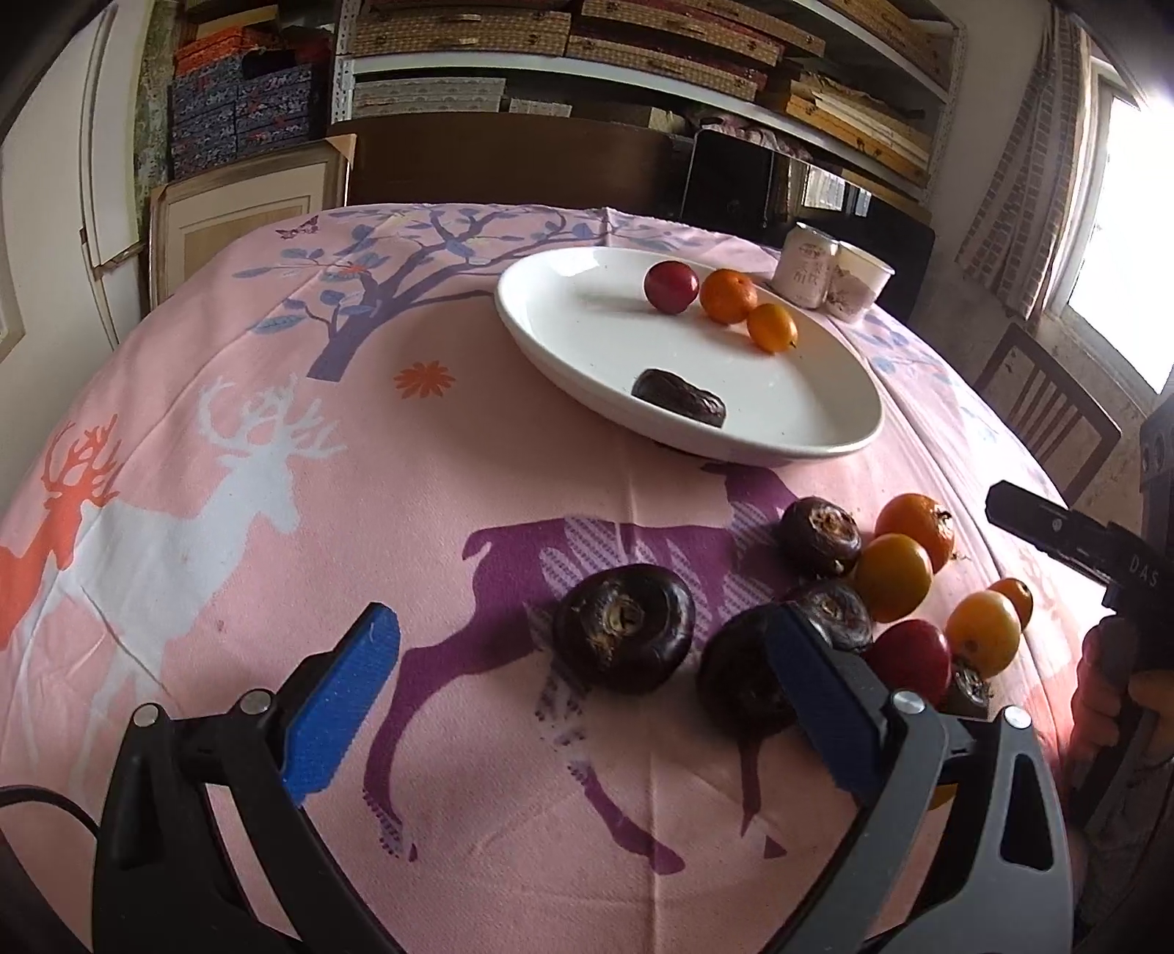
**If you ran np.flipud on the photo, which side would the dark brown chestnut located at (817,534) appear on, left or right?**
right

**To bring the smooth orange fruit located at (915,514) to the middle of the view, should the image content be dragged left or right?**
left

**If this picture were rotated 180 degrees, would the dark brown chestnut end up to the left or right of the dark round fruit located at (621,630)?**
left

